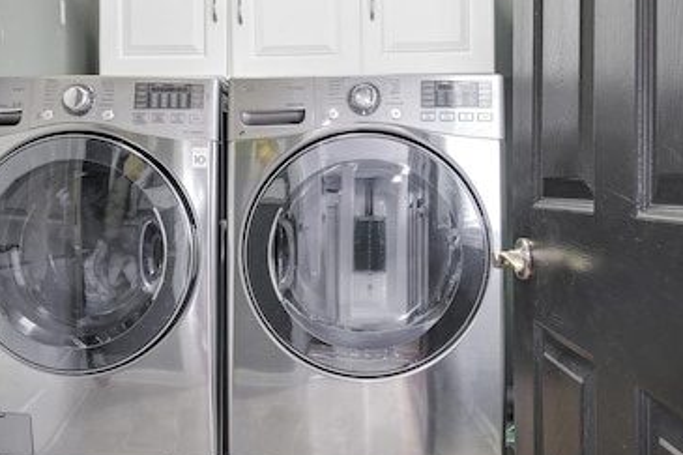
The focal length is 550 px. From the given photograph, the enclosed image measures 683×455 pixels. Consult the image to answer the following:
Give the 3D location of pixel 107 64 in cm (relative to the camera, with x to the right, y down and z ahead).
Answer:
(-80, -55, 181)

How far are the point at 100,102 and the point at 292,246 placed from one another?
1.99 ft

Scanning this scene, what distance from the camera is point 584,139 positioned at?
0.74 m

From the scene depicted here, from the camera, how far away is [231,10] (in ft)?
5.91

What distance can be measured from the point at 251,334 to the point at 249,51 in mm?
958

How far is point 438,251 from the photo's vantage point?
1.42 metres

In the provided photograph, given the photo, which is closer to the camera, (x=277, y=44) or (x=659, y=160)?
(x=659, y=160)

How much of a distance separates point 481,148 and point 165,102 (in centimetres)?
81

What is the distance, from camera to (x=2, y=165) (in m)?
1.35

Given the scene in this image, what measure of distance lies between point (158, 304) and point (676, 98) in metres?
1.18

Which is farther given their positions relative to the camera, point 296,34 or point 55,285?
point 296,34

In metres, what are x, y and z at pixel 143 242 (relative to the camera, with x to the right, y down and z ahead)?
(-0.51, 0.03, 1.39)

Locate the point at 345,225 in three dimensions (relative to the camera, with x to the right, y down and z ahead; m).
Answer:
(0.01, -0.01, 1.42)

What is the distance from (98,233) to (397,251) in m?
0.76

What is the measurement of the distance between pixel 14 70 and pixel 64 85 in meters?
0.46

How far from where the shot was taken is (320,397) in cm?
142

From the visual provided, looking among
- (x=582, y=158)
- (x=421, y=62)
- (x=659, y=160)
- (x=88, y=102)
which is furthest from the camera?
(x=421, y=62)

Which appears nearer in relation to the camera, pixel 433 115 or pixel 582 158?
pixel 582 158

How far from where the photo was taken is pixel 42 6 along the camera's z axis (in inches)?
70.5

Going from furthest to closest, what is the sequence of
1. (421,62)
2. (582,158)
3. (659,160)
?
(421,62)
(582,158)
(659,160)

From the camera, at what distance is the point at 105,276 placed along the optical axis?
4.58 ft

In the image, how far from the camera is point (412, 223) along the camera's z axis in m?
1.42

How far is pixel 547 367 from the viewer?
2.89ft
